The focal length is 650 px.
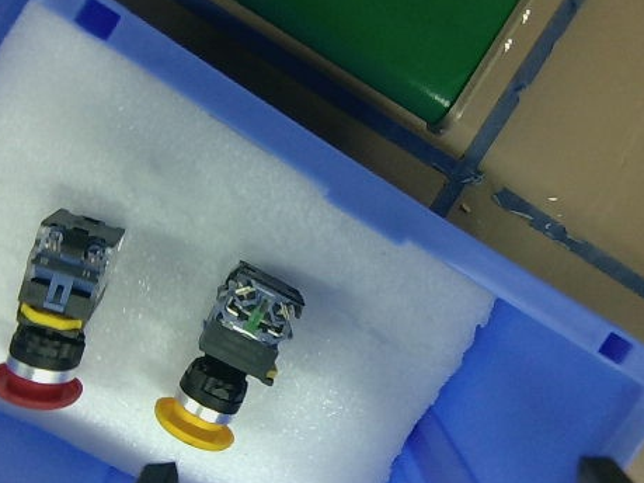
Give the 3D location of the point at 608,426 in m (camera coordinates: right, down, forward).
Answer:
(0.099, 0.064, 0.224)

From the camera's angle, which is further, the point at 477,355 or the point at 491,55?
the point at 477,355

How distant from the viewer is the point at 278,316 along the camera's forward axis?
11.25 inches

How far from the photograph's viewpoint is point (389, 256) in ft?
1.02

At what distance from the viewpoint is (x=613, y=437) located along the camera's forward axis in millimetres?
219

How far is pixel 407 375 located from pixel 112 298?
146mm

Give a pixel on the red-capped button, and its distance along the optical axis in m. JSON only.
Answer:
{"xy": [56, 311], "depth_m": 0.263}

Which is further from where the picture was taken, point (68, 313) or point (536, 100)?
point (536, 100)

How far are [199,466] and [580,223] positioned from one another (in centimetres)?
23.4

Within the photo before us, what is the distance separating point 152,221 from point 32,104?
7.1 cm

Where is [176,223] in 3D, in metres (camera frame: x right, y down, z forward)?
(-0.067, -0.008, 0.297)

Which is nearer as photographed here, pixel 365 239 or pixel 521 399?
pixel 521 399

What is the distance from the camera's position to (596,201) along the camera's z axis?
35.0cm

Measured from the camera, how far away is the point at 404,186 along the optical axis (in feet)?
1.10

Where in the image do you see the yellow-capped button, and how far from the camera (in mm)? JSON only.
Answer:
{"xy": [232, 353], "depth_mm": 282}

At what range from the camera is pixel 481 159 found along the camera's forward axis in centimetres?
33.9

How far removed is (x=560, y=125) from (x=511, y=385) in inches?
5.62

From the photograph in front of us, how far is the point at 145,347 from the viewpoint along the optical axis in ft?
1.00

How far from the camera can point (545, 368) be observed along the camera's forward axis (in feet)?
0.88
